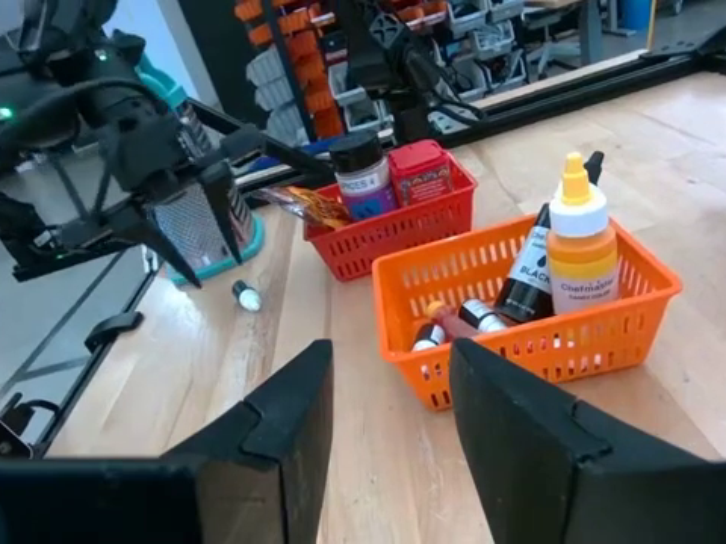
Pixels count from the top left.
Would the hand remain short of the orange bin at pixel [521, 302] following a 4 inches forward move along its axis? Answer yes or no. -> yes
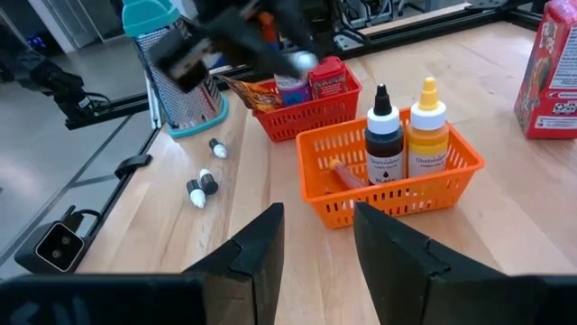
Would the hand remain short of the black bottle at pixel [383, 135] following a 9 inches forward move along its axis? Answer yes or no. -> no
